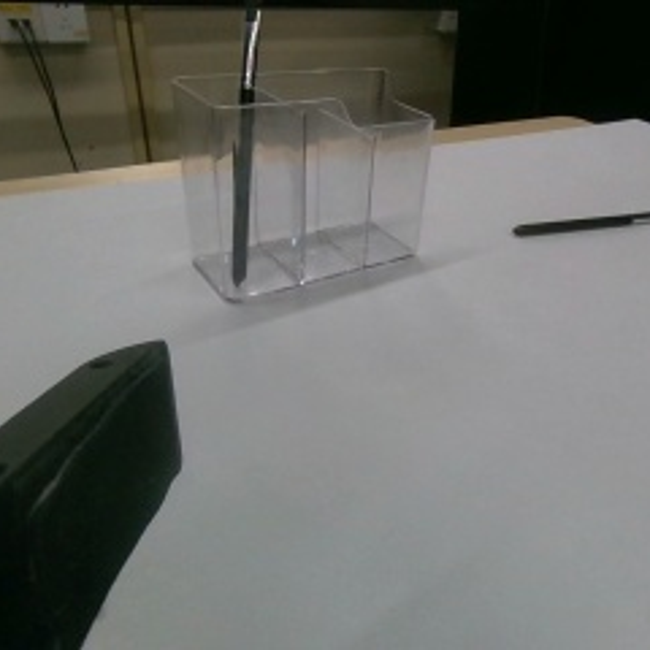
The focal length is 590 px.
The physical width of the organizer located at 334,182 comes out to thirteen centimetres.
